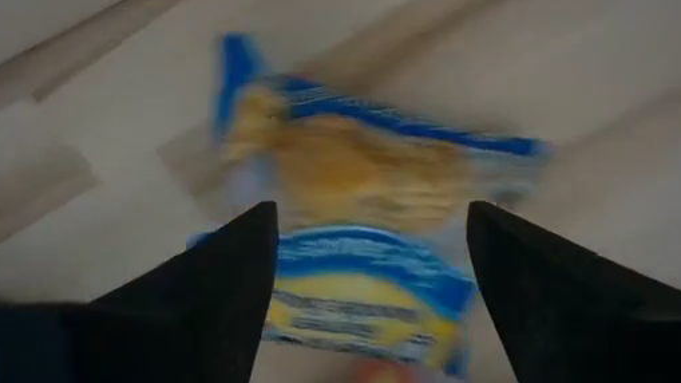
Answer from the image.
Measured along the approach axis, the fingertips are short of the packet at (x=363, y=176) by 5 centimetres.
